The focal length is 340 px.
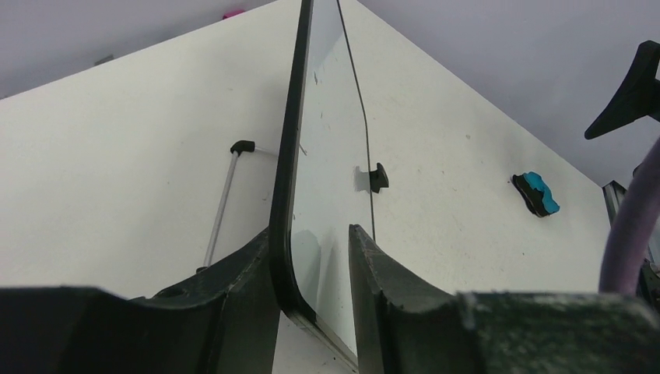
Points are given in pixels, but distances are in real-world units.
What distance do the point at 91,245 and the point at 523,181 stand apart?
0.559 meters

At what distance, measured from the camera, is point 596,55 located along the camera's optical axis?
59.8cm

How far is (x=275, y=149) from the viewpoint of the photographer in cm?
35.7

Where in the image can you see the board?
[331, 156]

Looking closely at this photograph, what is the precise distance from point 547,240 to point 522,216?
48 millimetres

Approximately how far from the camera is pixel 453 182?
0.467 meters

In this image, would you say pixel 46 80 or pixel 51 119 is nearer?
pixel 51 119

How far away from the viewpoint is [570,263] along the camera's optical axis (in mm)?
481

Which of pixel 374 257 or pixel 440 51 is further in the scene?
pixel 440 51

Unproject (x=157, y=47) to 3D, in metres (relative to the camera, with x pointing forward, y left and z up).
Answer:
(0.367, 0.188, 0.158)

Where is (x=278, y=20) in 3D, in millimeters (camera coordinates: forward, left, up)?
(507, 76, 258)

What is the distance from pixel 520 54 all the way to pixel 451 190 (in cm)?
38.9

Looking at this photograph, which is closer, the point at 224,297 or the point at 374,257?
the point at 224,297

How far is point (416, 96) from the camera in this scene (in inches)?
22.01

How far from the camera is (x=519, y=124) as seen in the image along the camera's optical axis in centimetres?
72.3

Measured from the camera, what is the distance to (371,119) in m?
0.466

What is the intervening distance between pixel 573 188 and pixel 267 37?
1.989 ft

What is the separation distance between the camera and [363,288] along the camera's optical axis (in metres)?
0.091
